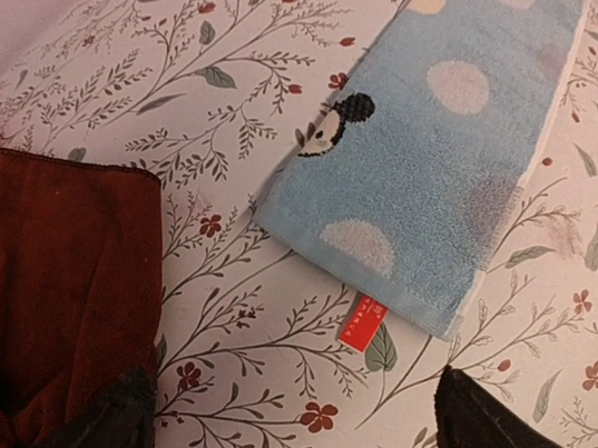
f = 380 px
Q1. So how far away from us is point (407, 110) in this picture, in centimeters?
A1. About 21.7 cm.

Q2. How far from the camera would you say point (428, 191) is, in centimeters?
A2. Roughly 20.7 cm from the viewpoint.

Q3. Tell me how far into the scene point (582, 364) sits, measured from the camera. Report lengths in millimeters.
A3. It's roughly 167 mm from the lens.

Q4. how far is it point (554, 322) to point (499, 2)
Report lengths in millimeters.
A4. It's about 245 mm.

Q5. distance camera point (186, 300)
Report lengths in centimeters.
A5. 21.2 cm.

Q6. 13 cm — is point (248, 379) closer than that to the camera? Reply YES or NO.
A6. NO

